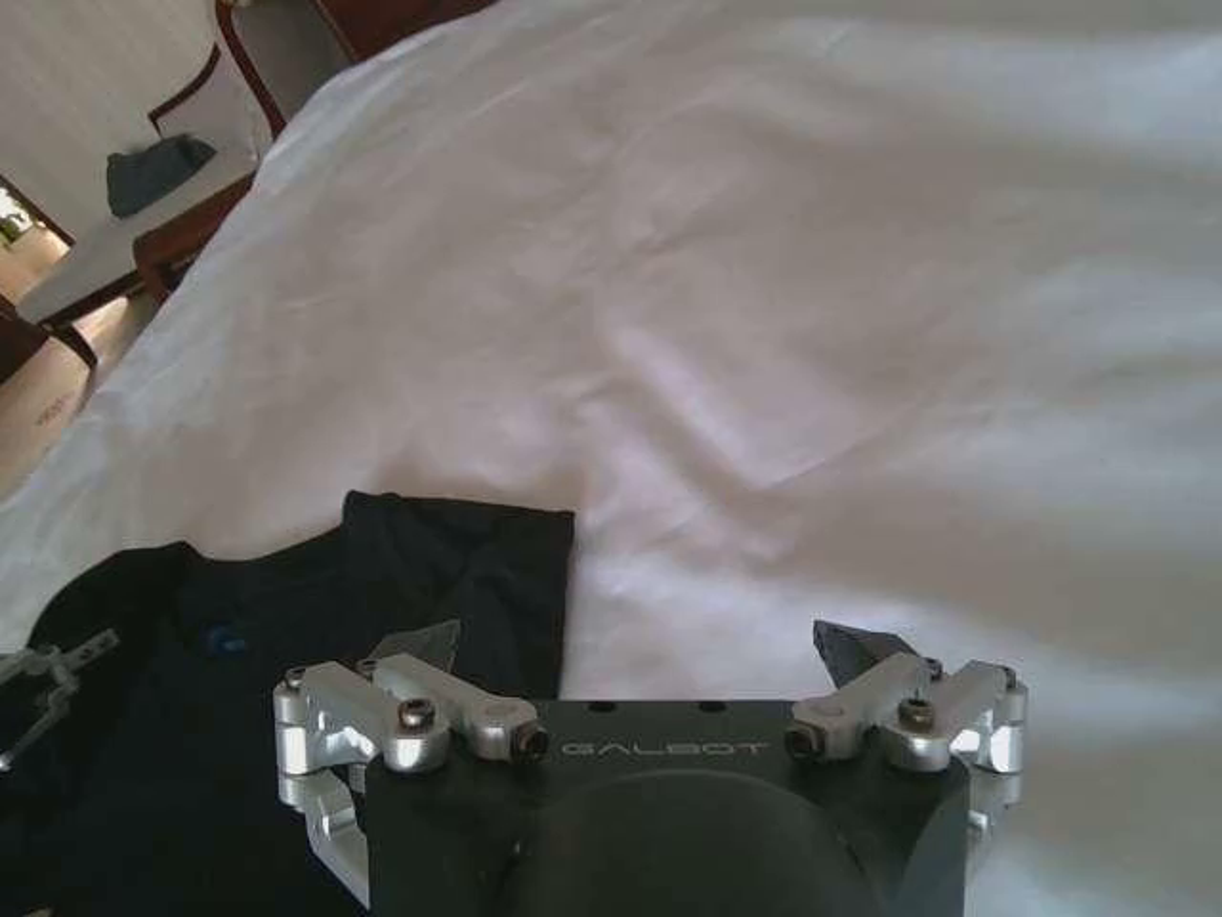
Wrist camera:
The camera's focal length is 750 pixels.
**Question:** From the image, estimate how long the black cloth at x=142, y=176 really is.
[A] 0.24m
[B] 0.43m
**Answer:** [B]

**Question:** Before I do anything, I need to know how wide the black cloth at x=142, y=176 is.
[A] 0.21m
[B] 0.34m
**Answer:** [A]

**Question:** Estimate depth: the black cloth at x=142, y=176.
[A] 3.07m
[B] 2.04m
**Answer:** [A]

